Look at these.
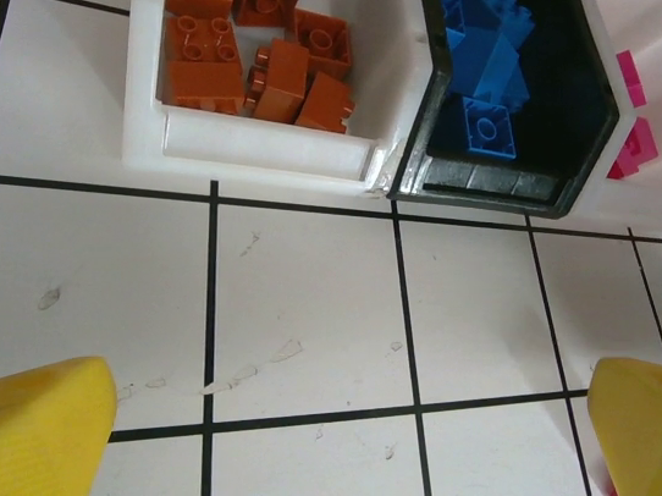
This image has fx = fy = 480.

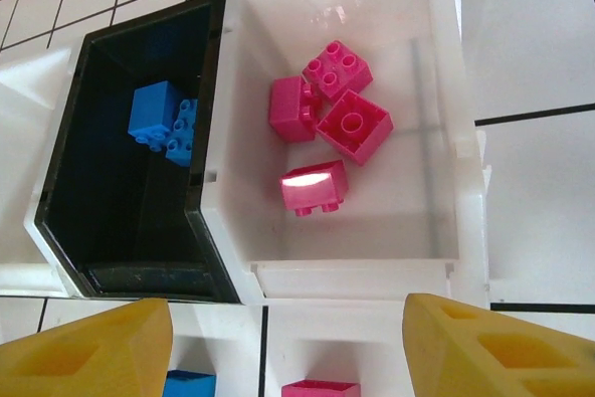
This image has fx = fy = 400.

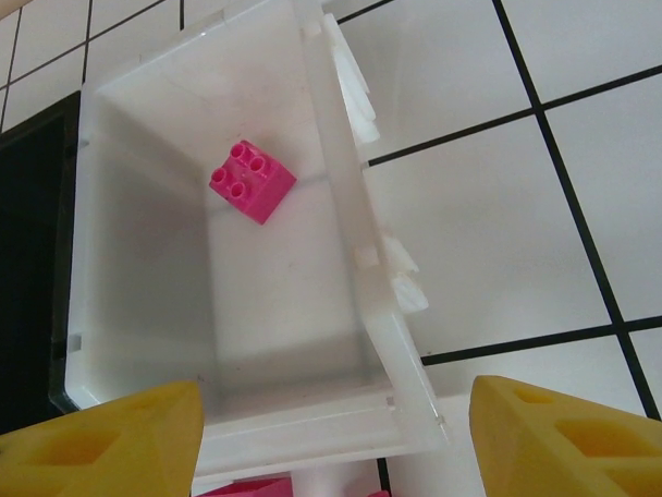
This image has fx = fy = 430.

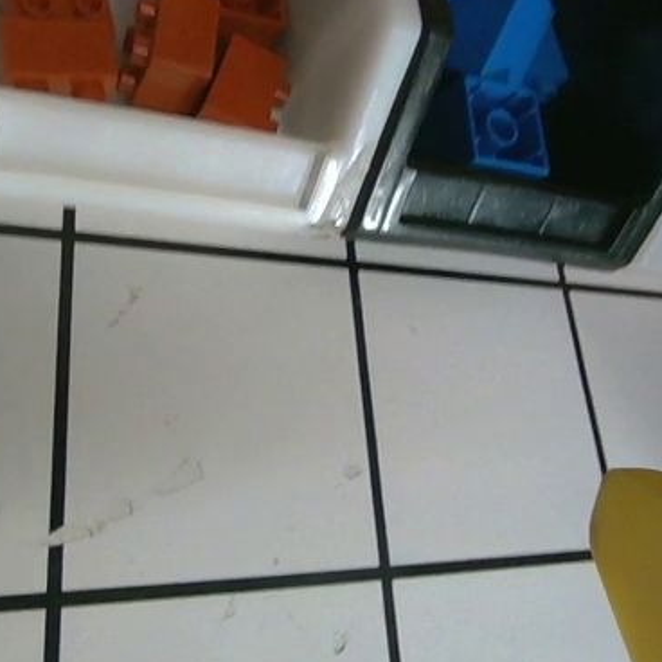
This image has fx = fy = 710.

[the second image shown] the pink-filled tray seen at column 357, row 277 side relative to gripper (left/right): right
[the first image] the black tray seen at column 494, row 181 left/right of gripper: right
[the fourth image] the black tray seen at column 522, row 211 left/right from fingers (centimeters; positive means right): 10
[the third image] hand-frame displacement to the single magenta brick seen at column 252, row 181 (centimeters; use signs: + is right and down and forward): -4, 0, 14
